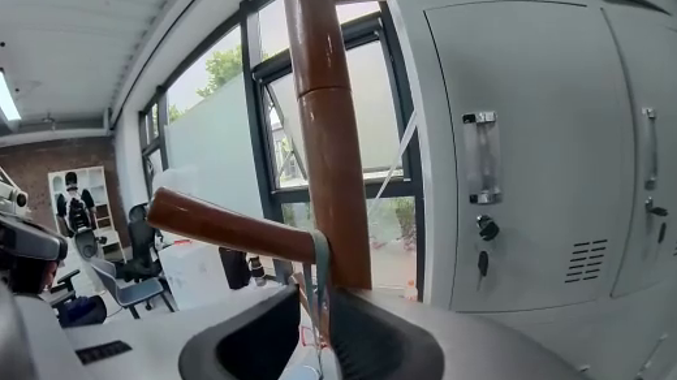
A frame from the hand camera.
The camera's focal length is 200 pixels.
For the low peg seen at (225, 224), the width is 1.6cm.
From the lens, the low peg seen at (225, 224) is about 7.8cm away.
